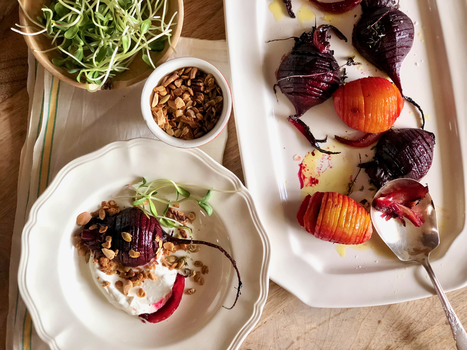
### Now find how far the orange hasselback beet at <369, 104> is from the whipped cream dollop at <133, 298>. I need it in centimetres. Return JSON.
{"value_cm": 30.3}

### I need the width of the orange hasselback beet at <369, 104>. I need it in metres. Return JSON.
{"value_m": 0.071}

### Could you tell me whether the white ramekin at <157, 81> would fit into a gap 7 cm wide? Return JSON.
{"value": false}

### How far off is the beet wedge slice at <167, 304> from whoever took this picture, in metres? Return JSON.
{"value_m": 0.418}

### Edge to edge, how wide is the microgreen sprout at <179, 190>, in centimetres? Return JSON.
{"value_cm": 4.6}

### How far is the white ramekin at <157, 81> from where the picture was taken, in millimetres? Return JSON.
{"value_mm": 389}

